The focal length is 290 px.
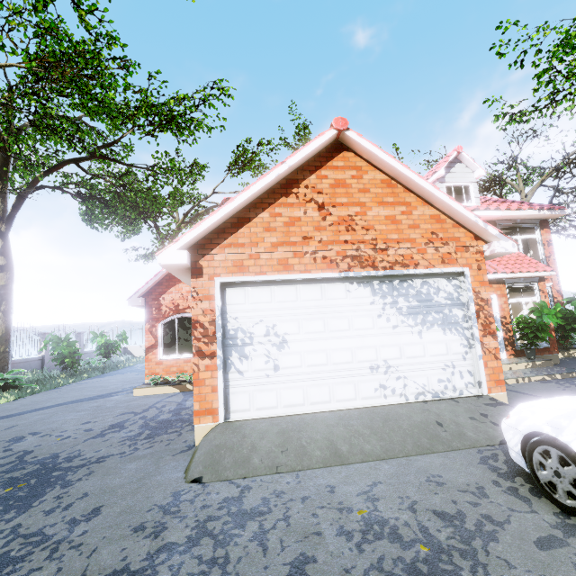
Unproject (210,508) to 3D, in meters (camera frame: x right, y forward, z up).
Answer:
(-0.85, 3.14, -2.41)

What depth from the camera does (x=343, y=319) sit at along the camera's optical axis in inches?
223

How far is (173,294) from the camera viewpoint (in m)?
11.0

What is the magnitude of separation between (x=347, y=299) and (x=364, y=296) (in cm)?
34

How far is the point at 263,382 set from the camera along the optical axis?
530cm

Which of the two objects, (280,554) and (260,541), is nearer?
(280,554)

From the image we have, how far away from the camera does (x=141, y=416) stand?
7016 mm

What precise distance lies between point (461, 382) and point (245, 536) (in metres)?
4.96

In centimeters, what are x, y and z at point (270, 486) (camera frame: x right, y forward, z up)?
(-21, 351, -242)

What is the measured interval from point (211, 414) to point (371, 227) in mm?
4667

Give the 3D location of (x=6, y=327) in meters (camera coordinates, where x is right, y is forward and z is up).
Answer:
(-11.66, 11.94, -1.62)

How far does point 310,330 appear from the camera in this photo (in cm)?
554

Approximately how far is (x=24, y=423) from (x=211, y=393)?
18.7 ft

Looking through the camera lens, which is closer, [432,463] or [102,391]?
[432,463]

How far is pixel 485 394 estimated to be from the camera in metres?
5.64

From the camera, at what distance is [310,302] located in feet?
18.5

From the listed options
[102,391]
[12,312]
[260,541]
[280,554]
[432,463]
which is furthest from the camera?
[12,312]

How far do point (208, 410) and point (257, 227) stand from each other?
3465mm

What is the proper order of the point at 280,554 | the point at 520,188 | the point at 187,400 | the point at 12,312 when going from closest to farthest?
the point at 280,554
the point at 187,400
the point at 12,312
the point at 520,188

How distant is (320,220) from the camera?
19.0ft

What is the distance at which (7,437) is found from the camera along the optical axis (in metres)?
6.04

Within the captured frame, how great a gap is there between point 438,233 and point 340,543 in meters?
5.58

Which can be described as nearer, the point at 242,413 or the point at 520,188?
the point at 242,413
